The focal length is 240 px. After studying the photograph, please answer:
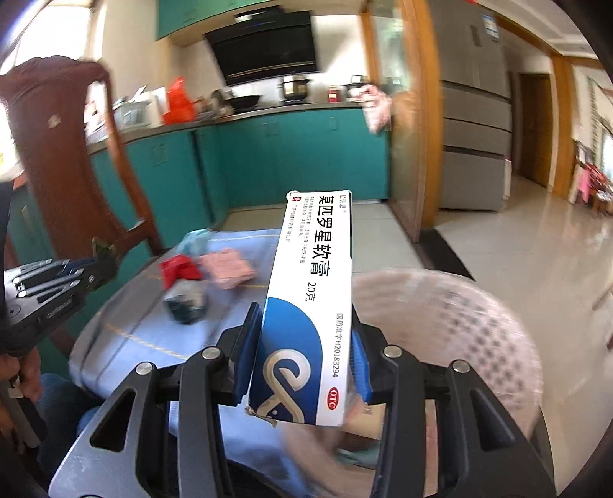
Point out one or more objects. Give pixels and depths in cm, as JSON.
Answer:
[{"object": "white-and-blue ointment box", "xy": [310, 302], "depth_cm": 10.4}]

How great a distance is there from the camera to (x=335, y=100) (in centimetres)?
175.5

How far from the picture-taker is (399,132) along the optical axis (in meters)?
1.297

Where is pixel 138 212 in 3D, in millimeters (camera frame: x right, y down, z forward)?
(-416, -91, 484)

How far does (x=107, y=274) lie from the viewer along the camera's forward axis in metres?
0.165

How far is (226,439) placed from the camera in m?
0.169

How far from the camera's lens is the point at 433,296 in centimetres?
28.0

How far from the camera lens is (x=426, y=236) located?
1.278 metres

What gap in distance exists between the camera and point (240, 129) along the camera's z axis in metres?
1.552

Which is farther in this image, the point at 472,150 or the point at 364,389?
the point at 472,150

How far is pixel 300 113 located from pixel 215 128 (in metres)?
0.650

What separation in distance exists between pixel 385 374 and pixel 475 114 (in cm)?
191.1

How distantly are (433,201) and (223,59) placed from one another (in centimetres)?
203.1

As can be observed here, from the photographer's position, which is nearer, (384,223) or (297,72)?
(384,223)

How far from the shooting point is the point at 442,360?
0.281m

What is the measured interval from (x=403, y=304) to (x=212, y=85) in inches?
96.88

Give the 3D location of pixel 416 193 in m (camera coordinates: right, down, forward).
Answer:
(0.610, -0.300, 1.148)

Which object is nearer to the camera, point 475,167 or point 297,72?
point 475,167
